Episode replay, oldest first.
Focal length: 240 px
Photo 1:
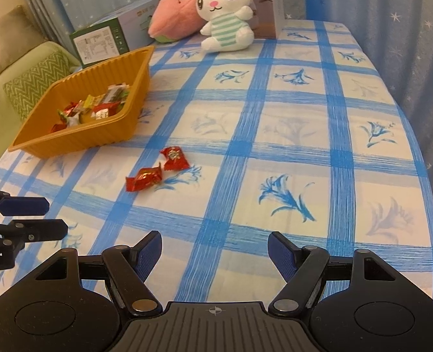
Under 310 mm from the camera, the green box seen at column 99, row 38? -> no
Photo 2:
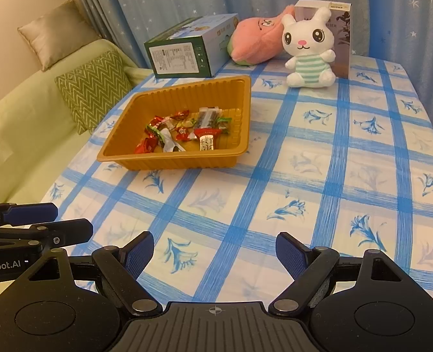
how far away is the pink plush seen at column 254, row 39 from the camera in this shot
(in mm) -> roughly 547 mm
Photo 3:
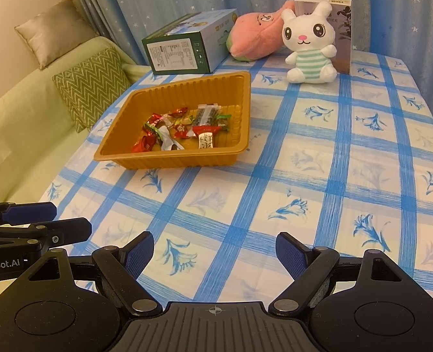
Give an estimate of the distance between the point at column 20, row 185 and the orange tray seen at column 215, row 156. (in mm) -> roughly 1352 mm
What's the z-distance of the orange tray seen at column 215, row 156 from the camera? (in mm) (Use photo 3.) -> roughly 363 mm
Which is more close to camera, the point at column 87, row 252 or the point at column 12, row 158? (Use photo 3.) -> the point at column 87, row 252
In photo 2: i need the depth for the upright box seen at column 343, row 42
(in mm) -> roughly 442 mm
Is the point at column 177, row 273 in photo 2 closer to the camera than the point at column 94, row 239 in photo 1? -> no
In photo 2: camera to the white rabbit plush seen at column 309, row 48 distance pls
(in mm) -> roughly 435 mm
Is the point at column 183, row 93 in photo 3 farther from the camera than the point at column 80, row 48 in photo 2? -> no
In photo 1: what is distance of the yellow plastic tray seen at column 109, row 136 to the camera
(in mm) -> roughly 321 mm
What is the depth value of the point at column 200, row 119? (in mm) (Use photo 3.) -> roughly 446 mm
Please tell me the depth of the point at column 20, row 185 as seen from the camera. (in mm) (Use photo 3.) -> roughly 1072 mm
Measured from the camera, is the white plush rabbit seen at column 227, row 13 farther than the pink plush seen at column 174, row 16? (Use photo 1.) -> no
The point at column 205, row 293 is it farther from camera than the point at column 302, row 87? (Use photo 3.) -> no
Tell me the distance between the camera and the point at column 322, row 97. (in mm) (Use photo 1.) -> roughly 317 mm
